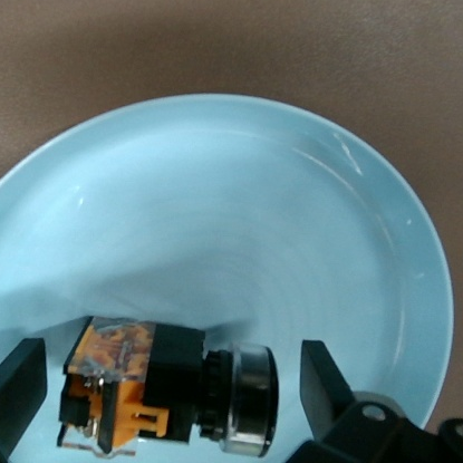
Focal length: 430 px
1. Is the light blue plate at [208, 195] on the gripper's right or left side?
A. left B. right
B
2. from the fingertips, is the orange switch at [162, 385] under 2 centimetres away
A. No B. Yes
A
